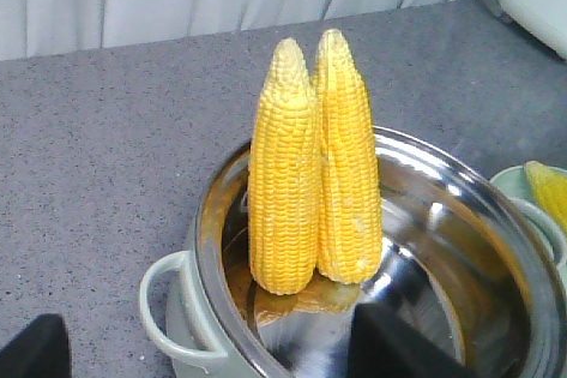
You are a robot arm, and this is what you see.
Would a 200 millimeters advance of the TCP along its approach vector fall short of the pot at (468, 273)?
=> yep
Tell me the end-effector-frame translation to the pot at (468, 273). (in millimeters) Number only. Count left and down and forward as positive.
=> (-191, 135, 273)
